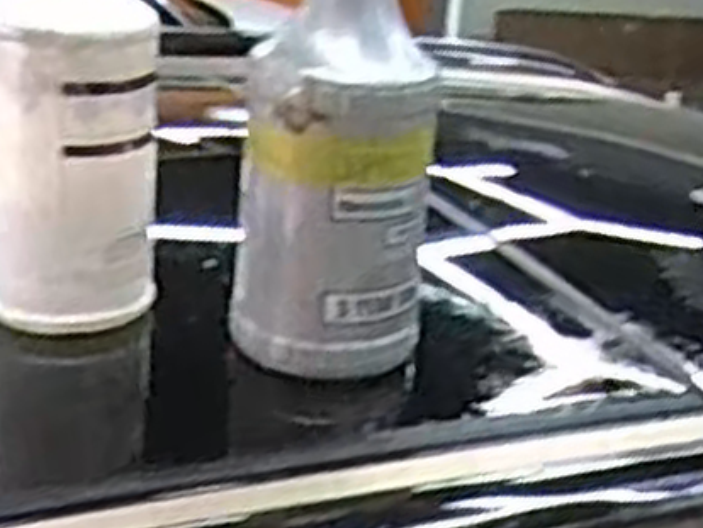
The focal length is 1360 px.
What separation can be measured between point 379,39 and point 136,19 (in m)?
0.122

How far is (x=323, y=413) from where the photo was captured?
677 millimetres

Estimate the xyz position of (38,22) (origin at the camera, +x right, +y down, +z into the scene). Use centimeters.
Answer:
(-14.5, -11.2, 63.5)

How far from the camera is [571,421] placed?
0.684 metres

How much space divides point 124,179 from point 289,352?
11.7 cm

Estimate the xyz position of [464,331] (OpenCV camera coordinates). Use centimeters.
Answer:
(6.4, 3.9, 77.2)

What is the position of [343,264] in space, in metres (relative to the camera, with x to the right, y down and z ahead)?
(-0.003, 0.000, 0.639)

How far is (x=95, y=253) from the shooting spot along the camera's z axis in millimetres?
674

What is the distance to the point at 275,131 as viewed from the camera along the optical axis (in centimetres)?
62.0

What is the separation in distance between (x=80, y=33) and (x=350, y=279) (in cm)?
17.1

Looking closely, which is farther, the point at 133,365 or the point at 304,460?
the point at 133,365

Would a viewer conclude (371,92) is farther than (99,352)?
No

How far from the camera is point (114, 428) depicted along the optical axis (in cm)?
71.6

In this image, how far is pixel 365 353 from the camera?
2.176 feet

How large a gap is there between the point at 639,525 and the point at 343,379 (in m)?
0.179

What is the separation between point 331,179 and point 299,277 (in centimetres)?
5.4

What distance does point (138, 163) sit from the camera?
2.201ft

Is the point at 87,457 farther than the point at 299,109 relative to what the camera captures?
Yes

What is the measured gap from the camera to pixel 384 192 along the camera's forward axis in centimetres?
62.4

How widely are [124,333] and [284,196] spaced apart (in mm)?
140

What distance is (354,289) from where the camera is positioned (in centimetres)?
64.6
